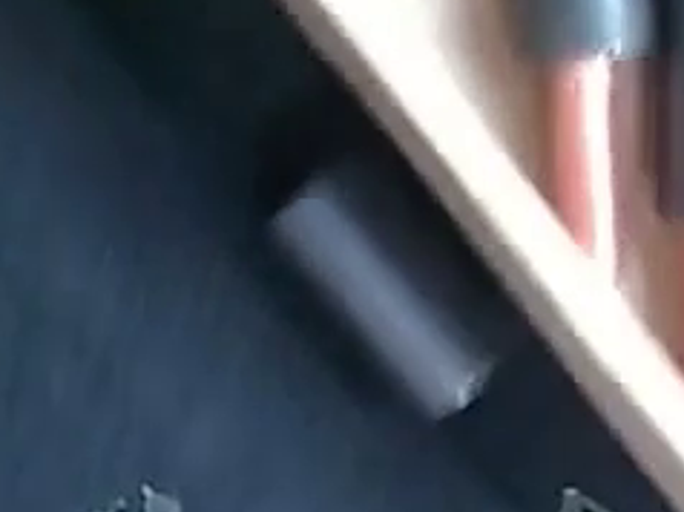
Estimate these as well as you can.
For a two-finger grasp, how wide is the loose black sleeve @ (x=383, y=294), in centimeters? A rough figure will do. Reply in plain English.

For the loose black sleeve @ (x=383, y=294), the width is 2 centimeters.

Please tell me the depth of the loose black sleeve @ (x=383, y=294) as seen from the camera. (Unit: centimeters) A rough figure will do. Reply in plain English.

The range from the camera to the loose black sleeve @ (x=383, y=294) is 18 centimeters.

